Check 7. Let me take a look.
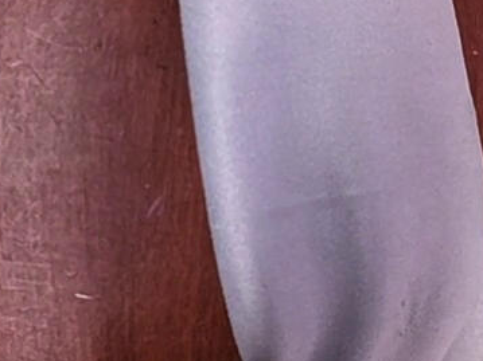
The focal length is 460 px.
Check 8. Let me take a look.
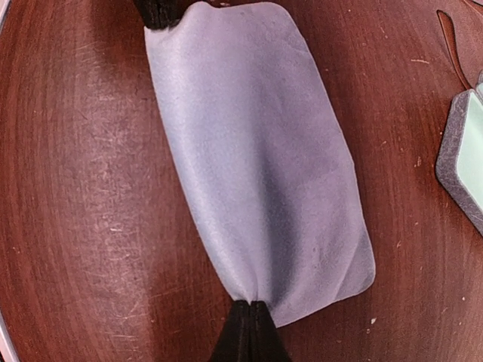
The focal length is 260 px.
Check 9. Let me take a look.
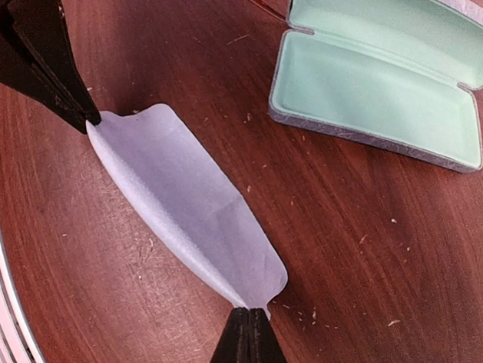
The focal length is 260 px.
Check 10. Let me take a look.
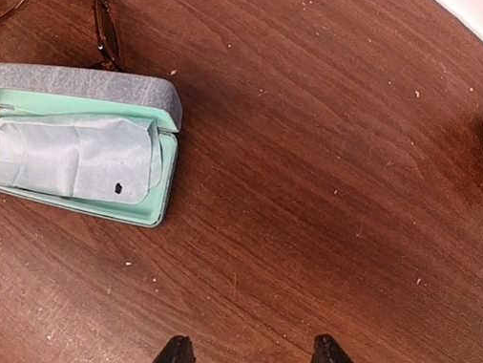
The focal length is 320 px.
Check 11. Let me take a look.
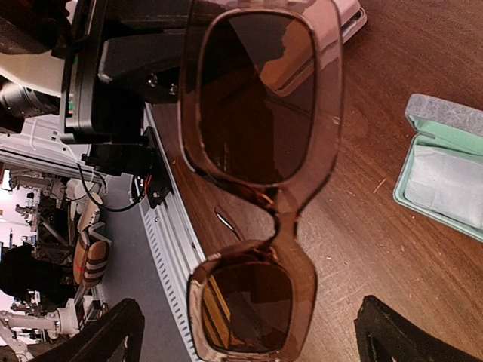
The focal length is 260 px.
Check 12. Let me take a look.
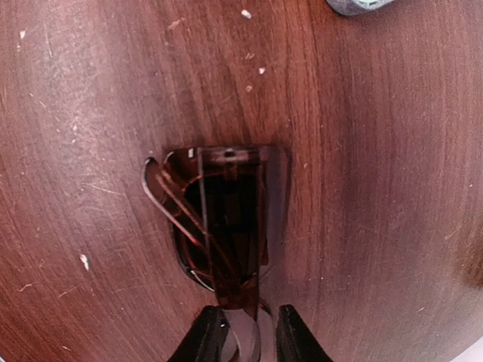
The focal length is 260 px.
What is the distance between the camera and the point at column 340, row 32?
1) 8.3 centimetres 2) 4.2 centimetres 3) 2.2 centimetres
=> 1
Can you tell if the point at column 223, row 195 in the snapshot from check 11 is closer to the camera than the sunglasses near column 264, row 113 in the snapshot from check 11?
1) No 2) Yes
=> 1
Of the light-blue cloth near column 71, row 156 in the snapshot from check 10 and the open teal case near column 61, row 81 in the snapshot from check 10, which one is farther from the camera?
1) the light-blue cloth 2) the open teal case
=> 1
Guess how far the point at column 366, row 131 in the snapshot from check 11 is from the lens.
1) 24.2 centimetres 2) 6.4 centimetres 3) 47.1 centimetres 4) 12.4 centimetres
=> 1
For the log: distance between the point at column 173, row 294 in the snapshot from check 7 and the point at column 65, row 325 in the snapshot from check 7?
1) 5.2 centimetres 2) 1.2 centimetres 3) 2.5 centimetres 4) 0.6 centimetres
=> 3
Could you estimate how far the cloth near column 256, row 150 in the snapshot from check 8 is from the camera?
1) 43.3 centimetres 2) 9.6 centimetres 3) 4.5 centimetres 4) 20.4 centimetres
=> 2
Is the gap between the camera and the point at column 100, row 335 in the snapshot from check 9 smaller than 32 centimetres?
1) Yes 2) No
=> 1
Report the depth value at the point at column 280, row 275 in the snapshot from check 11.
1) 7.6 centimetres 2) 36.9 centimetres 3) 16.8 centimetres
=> 1
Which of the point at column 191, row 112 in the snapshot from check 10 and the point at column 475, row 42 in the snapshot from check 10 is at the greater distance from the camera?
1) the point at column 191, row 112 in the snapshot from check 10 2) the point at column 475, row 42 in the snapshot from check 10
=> 2
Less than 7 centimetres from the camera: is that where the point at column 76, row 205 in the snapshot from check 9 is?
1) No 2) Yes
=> 1
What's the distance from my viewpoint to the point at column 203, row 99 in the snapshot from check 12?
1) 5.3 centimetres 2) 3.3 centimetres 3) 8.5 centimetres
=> 3
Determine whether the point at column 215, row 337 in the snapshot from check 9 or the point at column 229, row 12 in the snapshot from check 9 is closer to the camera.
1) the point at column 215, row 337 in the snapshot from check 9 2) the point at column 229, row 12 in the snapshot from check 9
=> 1
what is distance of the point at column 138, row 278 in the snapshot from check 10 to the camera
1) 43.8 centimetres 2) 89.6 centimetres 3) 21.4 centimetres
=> 3
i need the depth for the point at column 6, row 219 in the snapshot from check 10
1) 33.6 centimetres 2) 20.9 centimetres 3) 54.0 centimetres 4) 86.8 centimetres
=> 2
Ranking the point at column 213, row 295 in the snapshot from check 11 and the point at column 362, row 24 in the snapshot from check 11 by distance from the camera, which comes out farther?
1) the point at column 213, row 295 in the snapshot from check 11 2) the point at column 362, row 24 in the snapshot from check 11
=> 2
